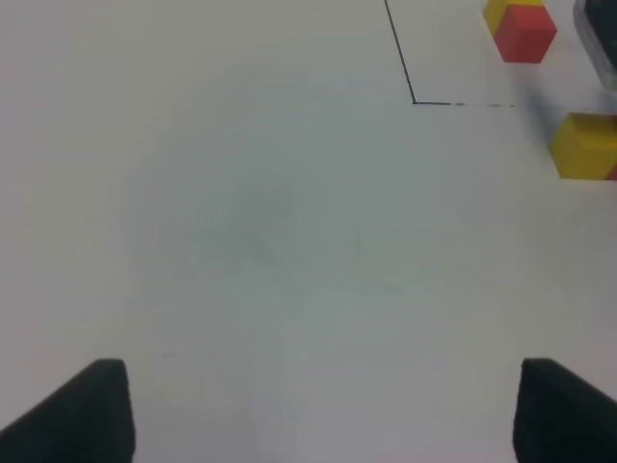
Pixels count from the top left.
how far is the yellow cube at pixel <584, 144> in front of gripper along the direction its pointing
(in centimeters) 36.5 centimeters.
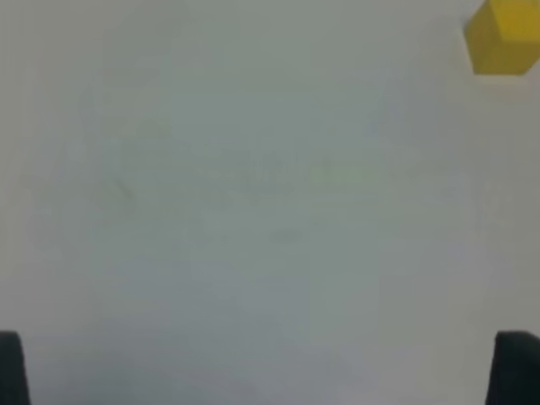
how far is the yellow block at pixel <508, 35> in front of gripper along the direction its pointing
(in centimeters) 35.3 centimeters.
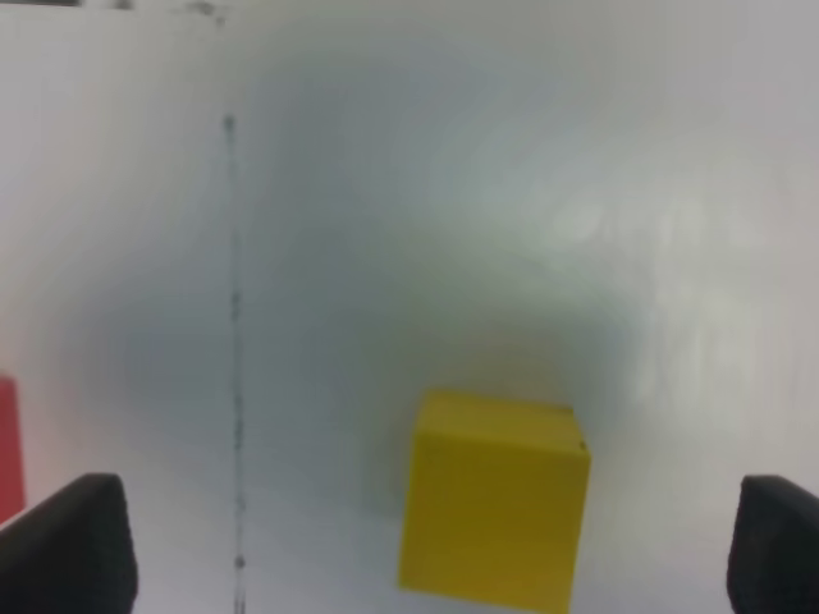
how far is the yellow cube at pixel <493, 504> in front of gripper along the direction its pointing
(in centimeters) 5.3 centimeters.
